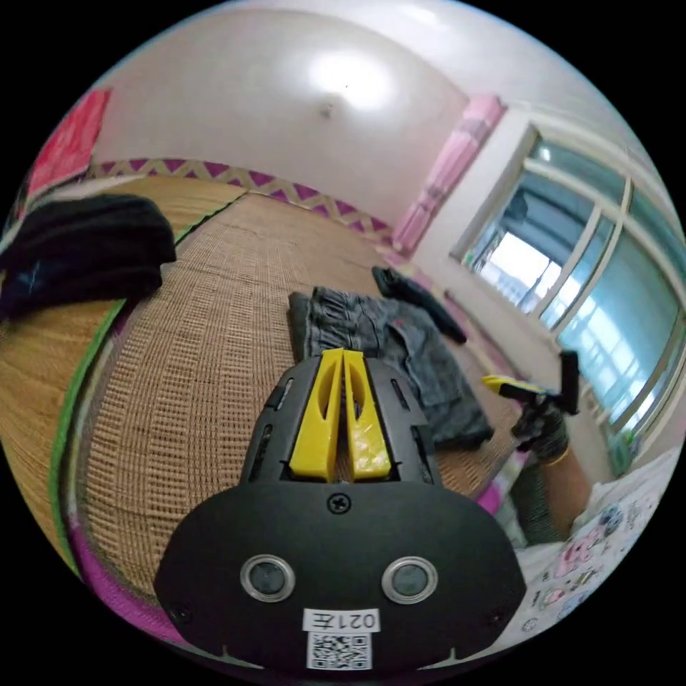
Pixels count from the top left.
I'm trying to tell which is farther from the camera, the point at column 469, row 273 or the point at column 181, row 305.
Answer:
the point at column 469, row 273
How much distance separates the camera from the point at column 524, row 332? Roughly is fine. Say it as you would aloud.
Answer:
ninety-eight centimetres
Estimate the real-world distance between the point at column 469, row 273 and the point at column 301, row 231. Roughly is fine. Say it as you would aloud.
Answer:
one hundred twenty-six centimetres
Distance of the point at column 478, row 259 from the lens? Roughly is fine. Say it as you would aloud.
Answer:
one hundred forty-one centimetres
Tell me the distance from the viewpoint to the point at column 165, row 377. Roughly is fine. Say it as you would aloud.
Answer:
sixteen centimetres
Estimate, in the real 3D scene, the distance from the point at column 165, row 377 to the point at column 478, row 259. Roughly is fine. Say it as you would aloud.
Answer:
one hundred ninety-eight centimetres
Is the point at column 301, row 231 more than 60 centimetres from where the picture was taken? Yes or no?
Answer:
yes
